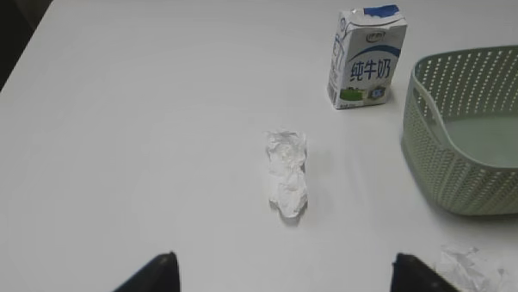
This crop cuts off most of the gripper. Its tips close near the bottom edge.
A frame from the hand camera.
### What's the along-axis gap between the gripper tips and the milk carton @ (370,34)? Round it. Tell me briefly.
Approx. 14 in.

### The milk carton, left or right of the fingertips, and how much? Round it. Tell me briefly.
Roughly 4 in to the right for the milk carton.

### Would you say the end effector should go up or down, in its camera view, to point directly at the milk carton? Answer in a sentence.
Shift up.

